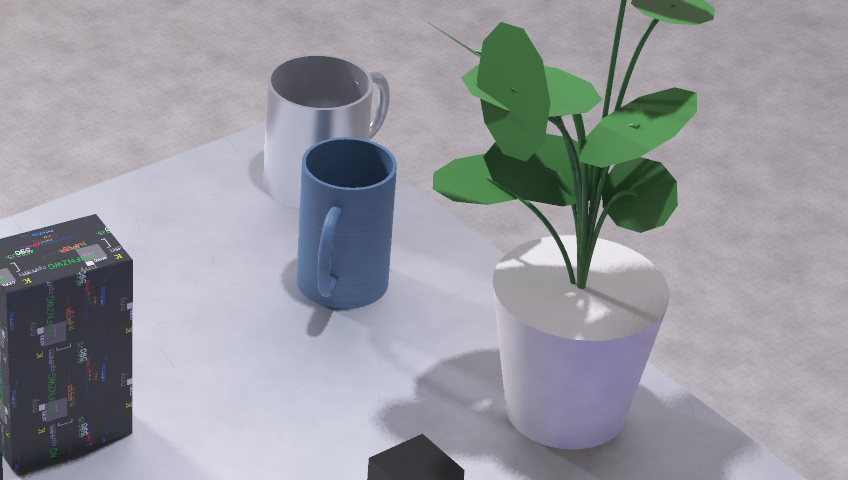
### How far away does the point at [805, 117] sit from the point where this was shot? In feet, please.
13.1 ft

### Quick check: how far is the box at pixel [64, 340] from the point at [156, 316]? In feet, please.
0.7 ft

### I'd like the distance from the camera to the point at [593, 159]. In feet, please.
5.9 ft

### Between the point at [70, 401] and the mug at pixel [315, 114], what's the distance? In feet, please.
1.2 ft

